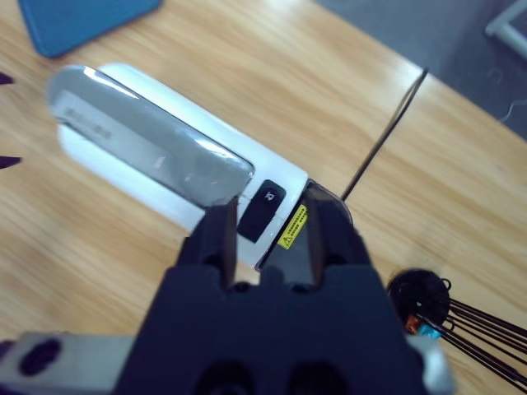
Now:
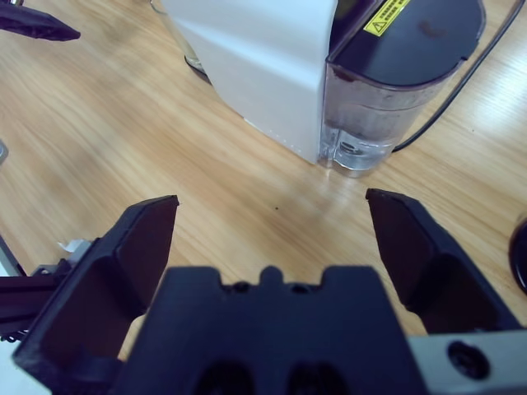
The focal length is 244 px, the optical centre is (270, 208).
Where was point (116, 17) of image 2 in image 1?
[23, 83]
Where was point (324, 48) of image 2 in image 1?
[252, 265]
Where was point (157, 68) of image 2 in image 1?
hidden
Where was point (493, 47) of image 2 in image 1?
[384, 138]
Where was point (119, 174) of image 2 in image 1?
[75, 267]
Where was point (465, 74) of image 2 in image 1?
[361, 165]
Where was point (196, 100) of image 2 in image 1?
hidden
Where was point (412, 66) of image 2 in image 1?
[307, 272]
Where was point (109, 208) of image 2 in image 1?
[74, 301]
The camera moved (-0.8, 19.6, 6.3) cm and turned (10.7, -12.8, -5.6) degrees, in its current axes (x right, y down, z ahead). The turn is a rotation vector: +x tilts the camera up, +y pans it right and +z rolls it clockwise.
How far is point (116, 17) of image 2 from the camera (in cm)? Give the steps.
In image 1: (23, 83)
Lens distortion: too large to triangulate
Depth ≈ 44.5 cm
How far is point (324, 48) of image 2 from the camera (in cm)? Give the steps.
In image 1: (252, 265)
Lens distortion: small
Corrected for the turn = (252, 265) rotated by (-10.7, 12.8, 5.6) degrees = (299, 317)
Shift in y = 317 - 48 = 269 px
Pixels from centre = 317 - 208 = 109 px
Depth = (focal length × move down - pixels from centre × move ahead) / shift = (244 × 19.6 - 109 × 6.3) / 269 = (4782.4 - 686.7) / 269 = 4095.7 / 269 = 15.2 cm
